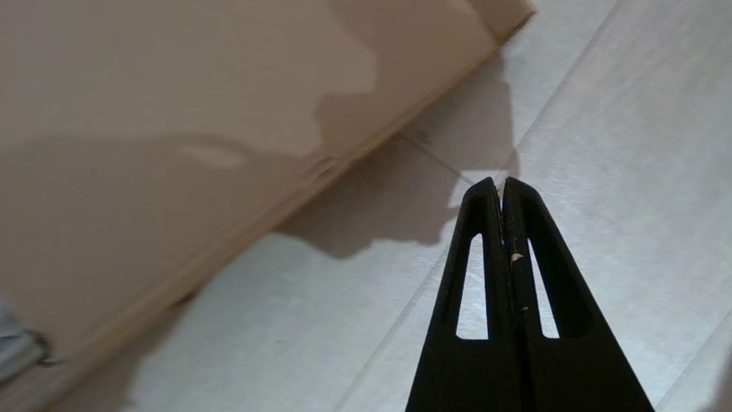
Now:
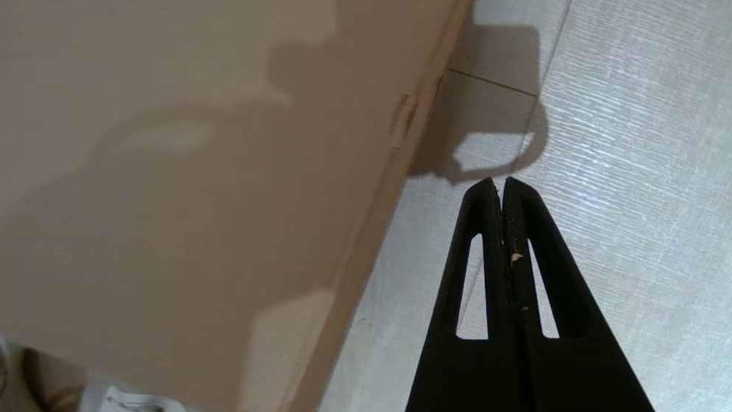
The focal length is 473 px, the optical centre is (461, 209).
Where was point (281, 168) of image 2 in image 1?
[290, 188]
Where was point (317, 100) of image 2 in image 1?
[338, 149]
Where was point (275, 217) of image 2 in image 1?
[271, 222]
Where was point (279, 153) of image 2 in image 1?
[294, 176]
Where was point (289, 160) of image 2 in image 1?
[299, 184]
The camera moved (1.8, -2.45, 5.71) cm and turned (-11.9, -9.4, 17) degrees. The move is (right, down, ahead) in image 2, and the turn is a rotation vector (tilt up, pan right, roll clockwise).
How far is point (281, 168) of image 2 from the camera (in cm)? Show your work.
In image 1: (290, 188)
Lens distortion: small
Corrected for the turn = (290, 188) rotated by (11.9, 9.4, -17) degrees = (357, 131)
Disparity in x = 357 - 281 = 76 px
Pixels from centre = 357 - 461 = -104 px
Depth = (focal length · move right - pixels from centre · move ahead) / disparity = (473 · 1.8 - (-104) · 5.71) / 76 = (851.4 - (-593.84)) / 76 = 1445.24 / 76 = 19.0 cm
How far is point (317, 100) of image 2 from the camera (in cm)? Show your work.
In image 1: (338, 149)
Lens distortion: small
Corrected for the turn = (338, 149) rotated by (11.9, 9.4, -17) degrees = (387, 78)
Disparity in x = 387 - 317 = 70 px
Pixels from centre = 387 - 461 = -74 px
Depth = (focal length · move right - pixels from centre · move ahead) / disparity = (473 · 1.8 - (-74) · 5.71) / 70 = (851.4 - (-422.54)) / 70 = 1273.94 / 70 = 18.2 cm
